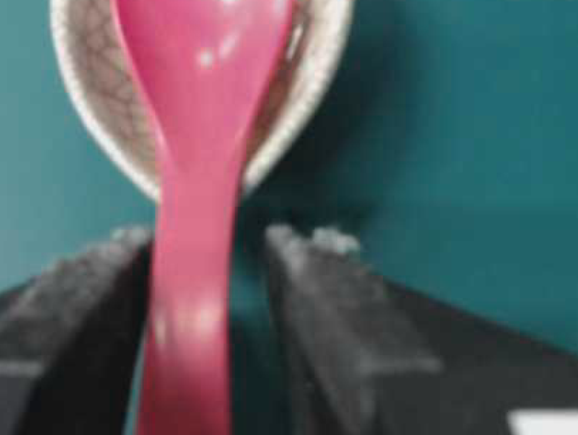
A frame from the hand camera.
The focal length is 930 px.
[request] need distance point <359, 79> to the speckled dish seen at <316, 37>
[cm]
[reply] The distance from point <359, 79> to the speckled dish seen at <316, 37> is 2.4 cm.
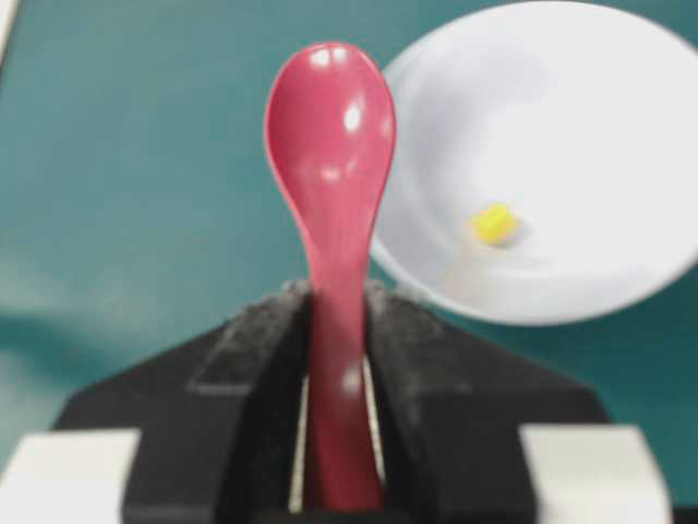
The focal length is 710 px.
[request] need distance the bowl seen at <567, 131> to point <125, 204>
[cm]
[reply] The distance from the bowl seen at <567, 131> to point <125, 204> is 24.3 cm.
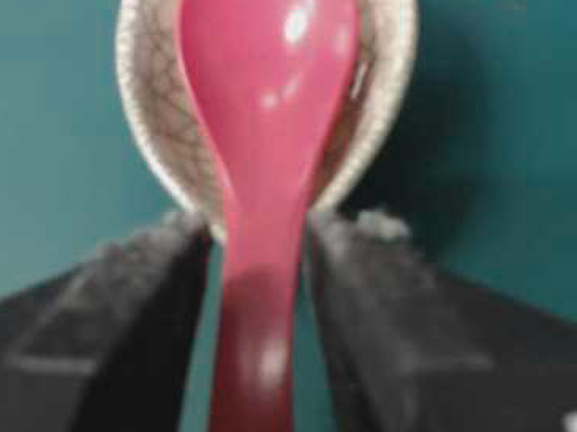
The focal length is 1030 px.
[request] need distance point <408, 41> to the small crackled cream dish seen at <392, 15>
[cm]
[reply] The distance from point <408, 41> to the small crackled cream dish seen at <392, 15> is 1.1 cm.
